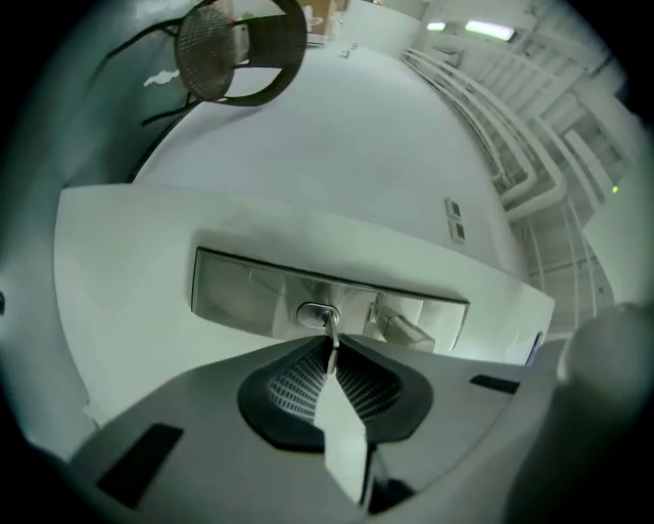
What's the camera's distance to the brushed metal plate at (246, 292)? 12.4 cm
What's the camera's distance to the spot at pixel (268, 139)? 16.8 cm
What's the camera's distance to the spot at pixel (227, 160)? 15.7 cm
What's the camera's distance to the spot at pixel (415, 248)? 14.9 cm
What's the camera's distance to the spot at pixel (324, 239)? 13.7 cm
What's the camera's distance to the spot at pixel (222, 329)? 12.9 cm
